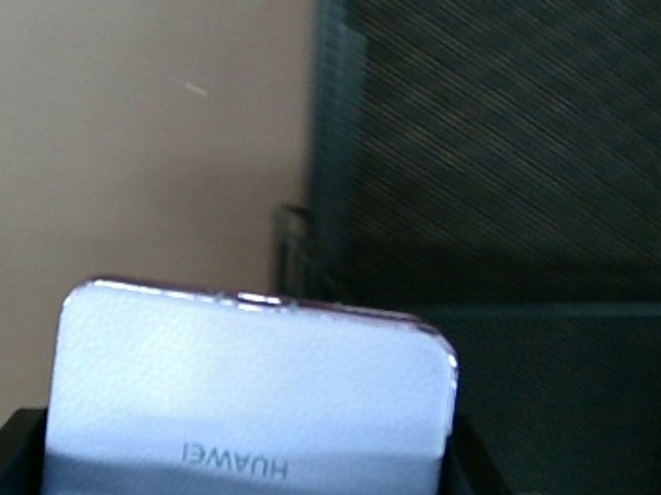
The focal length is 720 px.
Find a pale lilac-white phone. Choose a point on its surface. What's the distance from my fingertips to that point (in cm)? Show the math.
Where the fingertips would meet: at (247, 436), depth ~ 16.4 cm
Pale lilac-white phone: at (246, 441), depth ~ 12.9 cm
Forward = object depth - fingertip depth = 12.9 - 16.4 = -3.5 cm
Right of the fingertips ~ 0.2 cm
Down from the fingertips ~ -1.1 cm
Straight-line distance = sqrt(forward**2 + right**2 + down**2) = sqrt((-3.5)**2 + 0.2**2 + (-1.1)**2) = 3.7 cm
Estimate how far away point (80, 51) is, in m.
0.35
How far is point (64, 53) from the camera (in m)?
0.35
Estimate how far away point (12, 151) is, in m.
0.35
